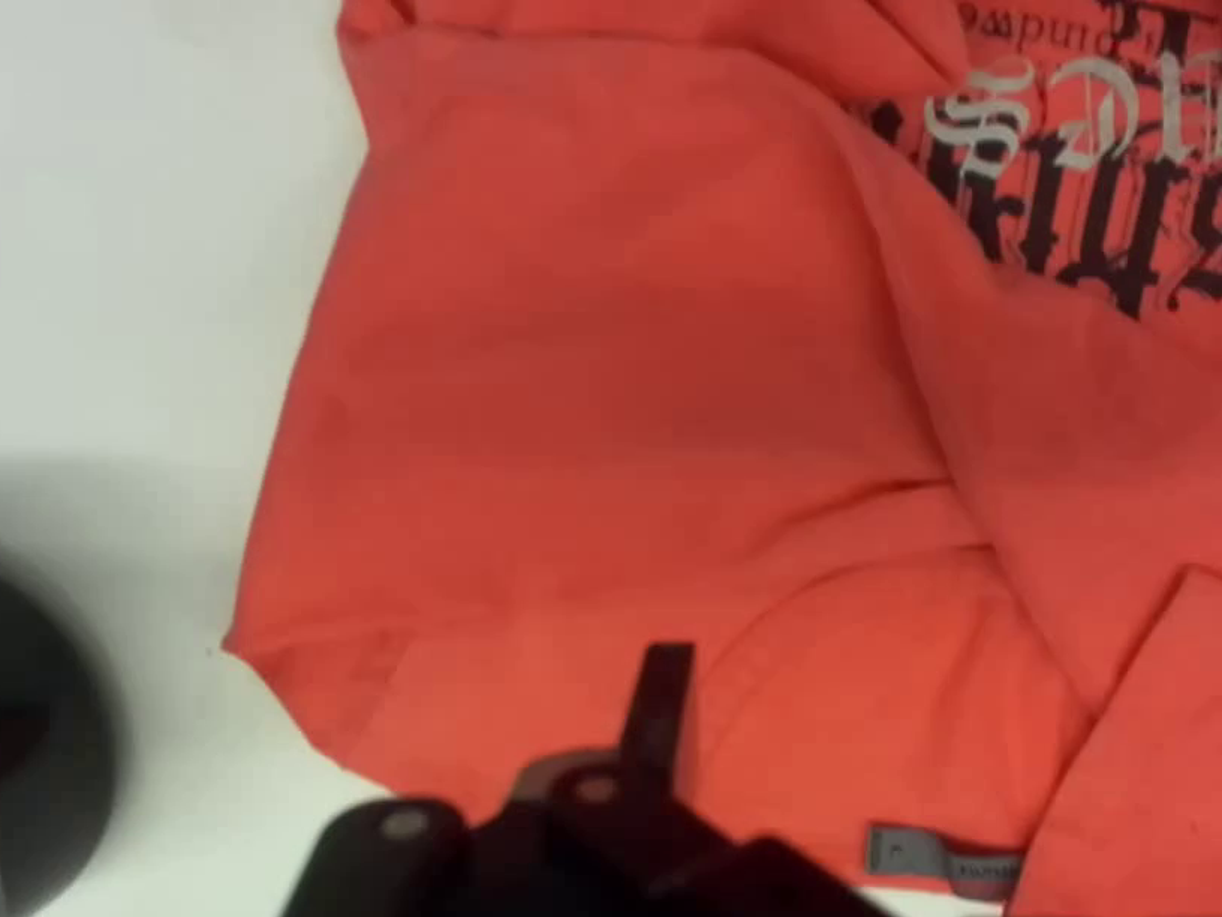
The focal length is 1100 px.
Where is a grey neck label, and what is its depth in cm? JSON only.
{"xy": [911, 853], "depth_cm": 29.3}
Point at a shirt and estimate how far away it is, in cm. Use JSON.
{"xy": [619, 300], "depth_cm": 25.4}
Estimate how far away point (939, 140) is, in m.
0.257
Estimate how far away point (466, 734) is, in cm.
28.9
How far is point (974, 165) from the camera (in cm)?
25.7
